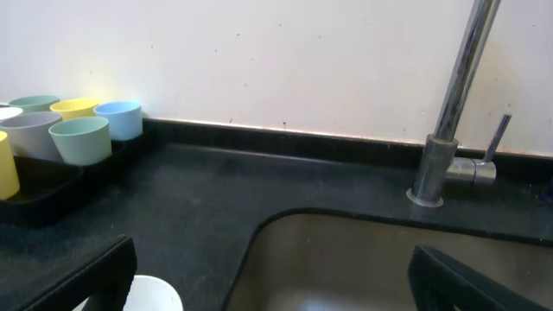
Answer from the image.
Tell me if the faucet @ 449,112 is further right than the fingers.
yes
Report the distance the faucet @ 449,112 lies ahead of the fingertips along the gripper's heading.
9.9 in
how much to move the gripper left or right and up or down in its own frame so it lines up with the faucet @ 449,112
right by 8.0 in; down by 1.5 in
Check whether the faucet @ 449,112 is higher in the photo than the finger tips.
yes
